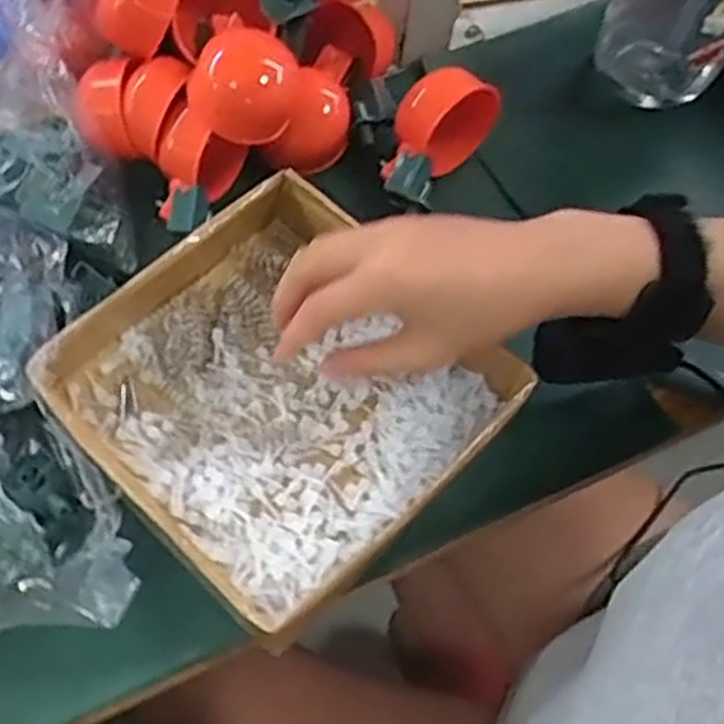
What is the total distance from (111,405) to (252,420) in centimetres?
7.7

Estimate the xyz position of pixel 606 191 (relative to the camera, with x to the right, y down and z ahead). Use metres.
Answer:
(0.157, -0.112, 0.596)

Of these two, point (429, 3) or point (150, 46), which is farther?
point (429, 3)

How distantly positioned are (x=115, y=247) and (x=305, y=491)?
189mm

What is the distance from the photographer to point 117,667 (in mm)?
431

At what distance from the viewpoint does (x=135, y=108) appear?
508 millimetres

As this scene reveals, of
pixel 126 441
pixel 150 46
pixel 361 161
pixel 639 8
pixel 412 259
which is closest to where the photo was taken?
pixel 412 259

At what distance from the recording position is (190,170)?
0.518 m

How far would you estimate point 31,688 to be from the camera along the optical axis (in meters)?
0.427

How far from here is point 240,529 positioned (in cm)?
43.1

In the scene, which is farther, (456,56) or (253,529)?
(456,56)

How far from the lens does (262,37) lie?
49.1cm

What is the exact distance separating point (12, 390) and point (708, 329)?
327mm

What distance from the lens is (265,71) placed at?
491 mm

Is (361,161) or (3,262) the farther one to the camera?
(361,161)

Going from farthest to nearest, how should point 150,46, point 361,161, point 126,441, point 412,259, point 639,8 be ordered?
point 639,8, point 361,161, point 150,46, point 126,441, point 412,259

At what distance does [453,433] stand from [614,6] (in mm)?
358

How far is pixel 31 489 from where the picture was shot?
0.434 metres

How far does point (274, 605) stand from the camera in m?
0.418

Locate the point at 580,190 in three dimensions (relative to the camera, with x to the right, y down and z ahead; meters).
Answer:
(0.141, -0.113, 0.596)

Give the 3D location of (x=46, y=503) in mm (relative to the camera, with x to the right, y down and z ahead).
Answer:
(-162, 73, 437)

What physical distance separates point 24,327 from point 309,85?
223mm

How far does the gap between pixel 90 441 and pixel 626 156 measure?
1.264 ft
